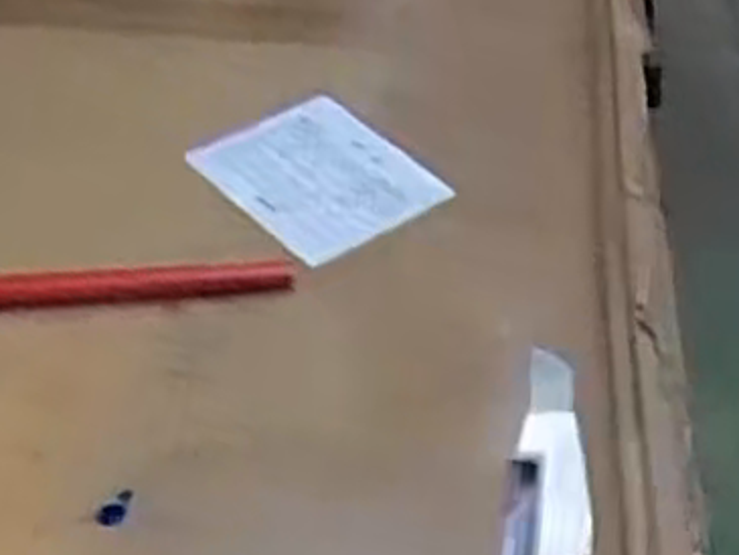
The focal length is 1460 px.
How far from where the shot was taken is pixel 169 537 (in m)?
0.55

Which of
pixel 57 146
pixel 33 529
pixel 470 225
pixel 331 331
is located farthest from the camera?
pixel 57 146

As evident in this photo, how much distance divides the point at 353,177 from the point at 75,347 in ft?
0.57

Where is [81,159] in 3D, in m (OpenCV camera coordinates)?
(-0.154, -0.064, 0.802)

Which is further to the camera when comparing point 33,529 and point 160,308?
point 160,308

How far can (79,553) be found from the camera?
1.805ft

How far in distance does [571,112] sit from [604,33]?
0.190 feet

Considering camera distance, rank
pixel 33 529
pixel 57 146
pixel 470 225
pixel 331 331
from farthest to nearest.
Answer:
pixel 57 146 > pixel 470 225 > pixel 331 331 > pixel 33 529

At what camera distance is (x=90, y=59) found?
2.625 ft

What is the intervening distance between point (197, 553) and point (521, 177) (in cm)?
29.1

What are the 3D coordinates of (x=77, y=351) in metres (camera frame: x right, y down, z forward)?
(-0.122, 0.031, 0.627)

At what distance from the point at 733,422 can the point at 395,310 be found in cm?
112.1

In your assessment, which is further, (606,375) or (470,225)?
(470,225)

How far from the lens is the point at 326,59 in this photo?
2.717 feet

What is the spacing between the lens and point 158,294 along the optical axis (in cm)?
65.8

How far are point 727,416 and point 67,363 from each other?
121.4 cm

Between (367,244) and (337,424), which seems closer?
(337,424)

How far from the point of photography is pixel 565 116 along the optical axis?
76.5 centimetres

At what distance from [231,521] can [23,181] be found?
0.30m

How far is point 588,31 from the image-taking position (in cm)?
78.8

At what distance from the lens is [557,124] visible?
2.510 feet

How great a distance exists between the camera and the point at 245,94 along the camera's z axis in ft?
2.69

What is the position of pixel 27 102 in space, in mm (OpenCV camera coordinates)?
(-180, -92, 791)
